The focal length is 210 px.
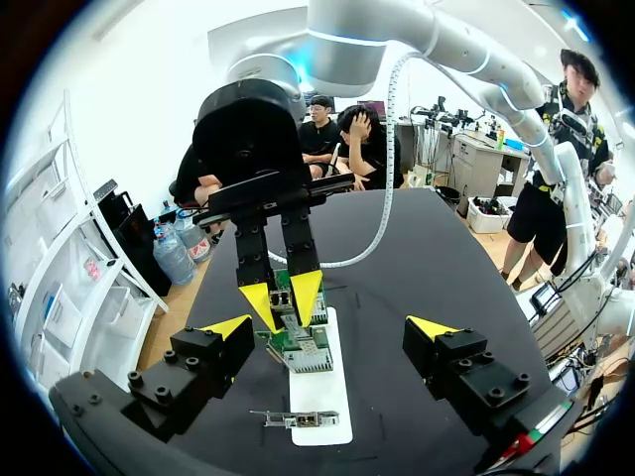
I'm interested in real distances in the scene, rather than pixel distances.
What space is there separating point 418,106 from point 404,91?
391 mm

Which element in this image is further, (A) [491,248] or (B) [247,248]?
(A) [491,248]

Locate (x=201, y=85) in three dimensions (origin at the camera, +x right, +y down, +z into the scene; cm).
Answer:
(-172.8, -215.7, 186.1)

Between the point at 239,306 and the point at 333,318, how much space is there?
0.18 metres

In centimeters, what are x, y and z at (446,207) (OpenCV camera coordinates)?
(36.5, -10.6, 55.9)

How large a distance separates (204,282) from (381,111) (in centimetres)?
264.5

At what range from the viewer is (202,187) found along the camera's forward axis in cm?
140.3

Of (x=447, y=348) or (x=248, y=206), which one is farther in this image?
(x=248, y=206)

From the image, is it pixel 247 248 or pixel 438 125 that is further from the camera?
pixel 438 125

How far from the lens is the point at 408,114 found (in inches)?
82.58

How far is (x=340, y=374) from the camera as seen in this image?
25.9cm

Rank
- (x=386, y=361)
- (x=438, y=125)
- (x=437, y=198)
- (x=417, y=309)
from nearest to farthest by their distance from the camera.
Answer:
(x=386, y=361), (x=417, y=309), (x=437, y=198), (x=438, y=125)

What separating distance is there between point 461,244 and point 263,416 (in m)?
0.53

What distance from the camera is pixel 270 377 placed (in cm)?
26.0

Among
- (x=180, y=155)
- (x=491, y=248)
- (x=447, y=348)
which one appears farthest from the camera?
(x=180, y=155)

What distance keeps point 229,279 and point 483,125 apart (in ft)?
10.58

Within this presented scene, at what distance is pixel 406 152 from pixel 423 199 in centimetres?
210.6

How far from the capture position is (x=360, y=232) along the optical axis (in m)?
0.51

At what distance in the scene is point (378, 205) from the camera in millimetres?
591

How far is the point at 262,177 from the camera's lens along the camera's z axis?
161 millimetres

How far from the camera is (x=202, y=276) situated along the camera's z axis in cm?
148.0

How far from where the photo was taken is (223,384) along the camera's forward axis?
62mm

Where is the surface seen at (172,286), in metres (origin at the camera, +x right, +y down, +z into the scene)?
(-1.325, 0.372, 1.392)
